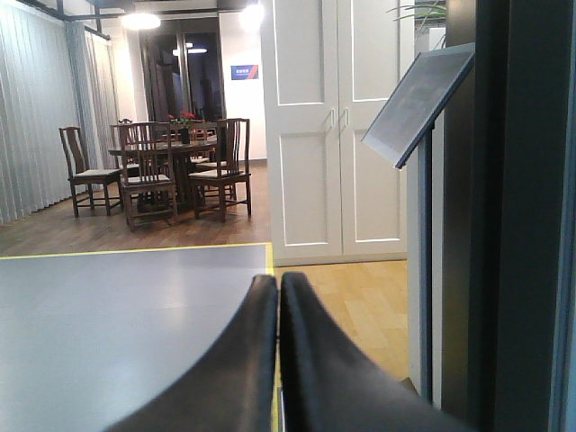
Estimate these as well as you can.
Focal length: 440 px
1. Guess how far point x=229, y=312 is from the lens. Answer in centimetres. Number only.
224.6
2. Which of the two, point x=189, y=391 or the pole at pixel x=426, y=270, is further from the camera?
pole at pixel x=426, y=270
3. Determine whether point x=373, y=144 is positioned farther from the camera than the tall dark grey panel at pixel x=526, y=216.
Yes
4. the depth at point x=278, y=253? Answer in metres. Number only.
2.765
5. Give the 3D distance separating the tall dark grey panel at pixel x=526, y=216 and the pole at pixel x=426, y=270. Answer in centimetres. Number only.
59.2
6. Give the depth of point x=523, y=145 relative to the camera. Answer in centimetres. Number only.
28.1
